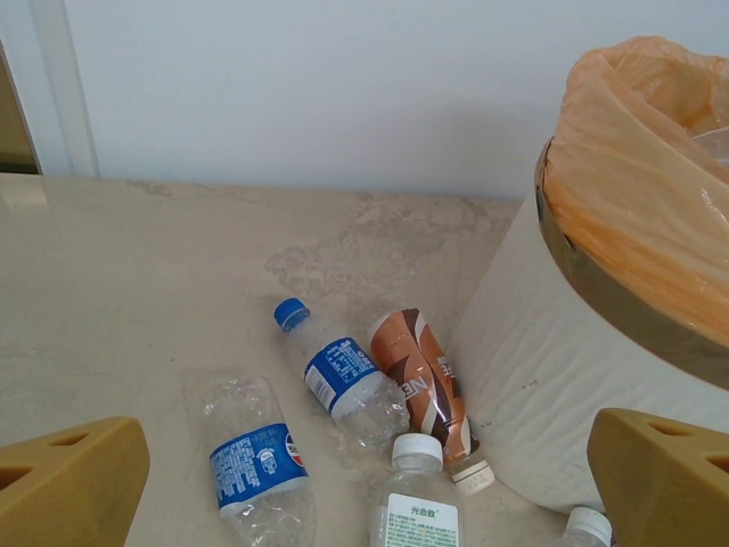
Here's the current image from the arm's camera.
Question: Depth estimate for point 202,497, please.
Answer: roughly 32.4 centimetres

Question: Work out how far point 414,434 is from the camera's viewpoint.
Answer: roughly 35.7 centimetres

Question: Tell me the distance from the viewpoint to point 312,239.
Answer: roughly 54.7 centimetres

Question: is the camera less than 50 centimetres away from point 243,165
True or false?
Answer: false

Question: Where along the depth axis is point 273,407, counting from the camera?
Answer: roughly 34.7 centimetres

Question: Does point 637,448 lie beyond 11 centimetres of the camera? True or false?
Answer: false

